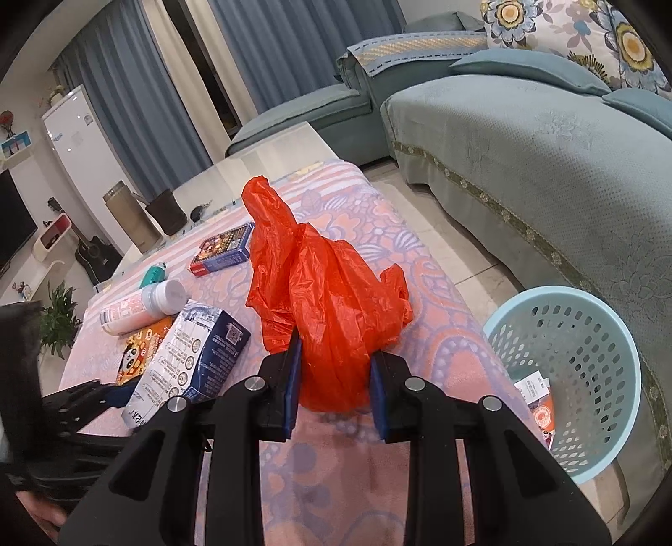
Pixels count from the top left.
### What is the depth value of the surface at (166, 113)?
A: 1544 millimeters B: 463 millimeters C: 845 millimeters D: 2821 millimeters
A

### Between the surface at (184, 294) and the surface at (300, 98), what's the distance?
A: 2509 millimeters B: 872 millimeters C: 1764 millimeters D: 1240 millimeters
C

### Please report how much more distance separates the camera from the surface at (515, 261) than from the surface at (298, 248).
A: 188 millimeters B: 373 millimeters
B

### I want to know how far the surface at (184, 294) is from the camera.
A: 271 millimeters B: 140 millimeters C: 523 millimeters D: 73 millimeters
A

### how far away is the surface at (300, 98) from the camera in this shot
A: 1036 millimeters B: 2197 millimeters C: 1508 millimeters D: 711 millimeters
C

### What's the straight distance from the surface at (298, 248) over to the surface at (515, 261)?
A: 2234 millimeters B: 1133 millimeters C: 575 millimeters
C

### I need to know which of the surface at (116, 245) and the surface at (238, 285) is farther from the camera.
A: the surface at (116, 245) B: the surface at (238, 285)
A

